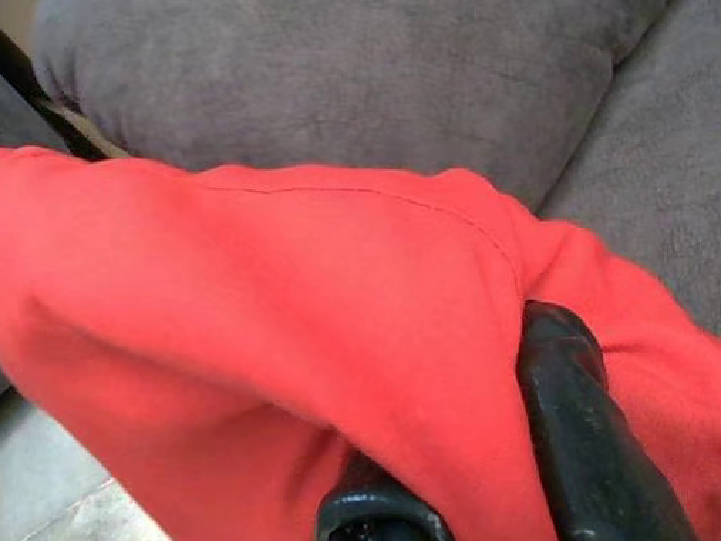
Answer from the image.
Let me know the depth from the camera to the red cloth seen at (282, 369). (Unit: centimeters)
6.2 cm

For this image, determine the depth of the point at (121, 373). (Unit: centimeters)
8.9 cm

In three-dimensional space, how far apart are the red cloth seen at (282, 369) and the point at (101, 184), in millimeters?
43 mm

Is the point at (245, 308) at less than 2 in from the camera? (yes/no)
no

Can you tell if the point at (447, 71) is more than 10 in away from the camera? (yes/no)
no

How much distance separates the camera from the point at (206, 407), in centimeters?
8.9 cm

